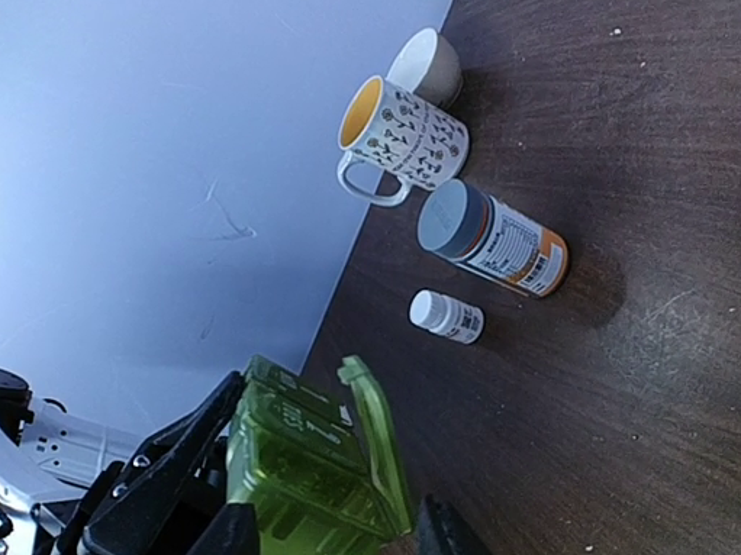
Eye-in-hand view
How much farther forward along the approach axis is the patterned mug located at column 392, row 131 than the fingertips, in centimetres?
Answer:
42.0 cm
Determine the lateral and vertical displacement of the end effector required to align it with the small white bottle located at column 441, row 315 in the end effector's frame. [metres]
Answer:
0.086 m to the right, 0.106 m down
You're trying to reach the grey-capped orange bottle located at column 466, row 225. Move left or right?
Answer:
Right
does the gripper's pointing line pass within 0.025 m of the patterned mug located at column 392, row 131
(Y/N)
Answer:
N
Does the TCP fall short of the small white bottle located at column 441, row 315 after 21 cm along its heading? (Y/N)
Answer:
Y
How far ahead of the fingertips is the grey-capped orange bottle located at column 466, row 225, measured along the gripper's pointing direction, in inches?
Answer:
8.7 in
